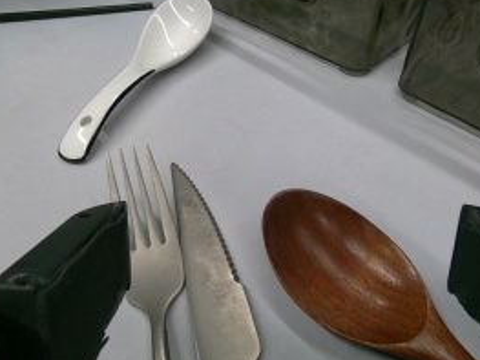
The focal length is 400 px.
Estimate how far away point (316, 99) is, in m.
0.212
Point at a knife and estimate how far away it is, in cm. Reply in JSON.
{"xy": [221, 315], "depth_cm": 13.6}
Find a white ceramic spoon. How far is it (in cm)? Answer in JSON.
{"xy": [177, 22], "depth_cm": 24.0}
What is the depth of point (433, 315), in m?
0.124
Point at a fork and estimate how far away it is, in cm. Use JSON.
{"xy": [157, 260], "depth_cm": 15.2}
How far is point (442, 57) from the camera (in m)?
0.179
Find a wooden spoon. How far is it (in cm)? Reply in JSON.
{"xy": [347, 275], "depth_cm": 13.4}
